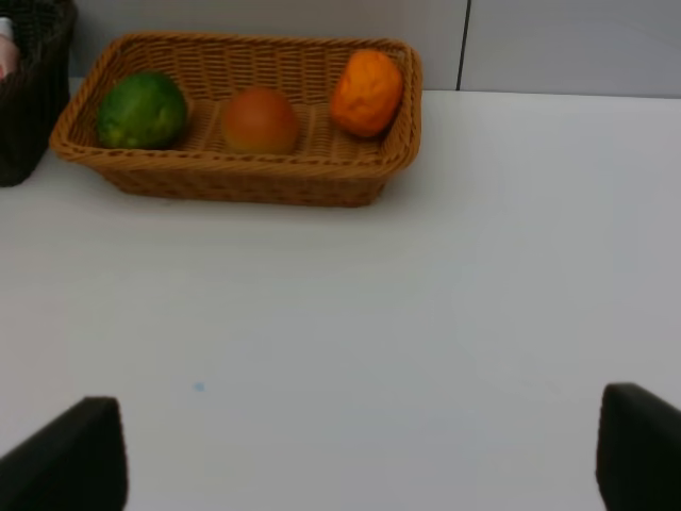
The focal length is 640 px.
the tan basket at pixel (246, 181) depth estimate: 525 millimetres
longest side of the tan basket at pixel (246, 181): 301 millimetres
